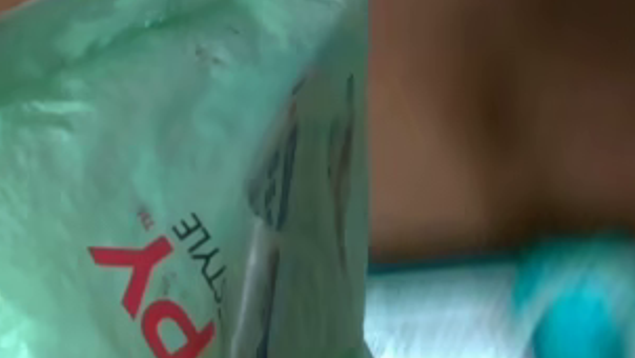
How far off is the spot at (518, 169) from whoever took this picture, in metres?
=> 0.255 metres
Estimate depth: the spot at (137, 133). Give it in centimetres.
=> 7.3 centimetres
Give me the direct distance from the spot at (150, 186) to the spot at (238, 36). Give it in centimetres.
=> 2.6 centimetres
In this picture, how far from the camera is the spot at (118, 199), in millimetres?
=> 68 millimetres
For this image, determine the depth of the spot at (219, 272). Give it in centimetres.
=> 7.4 centimetres
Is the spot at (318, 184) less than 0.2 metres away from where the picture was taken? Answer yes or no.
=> Yes
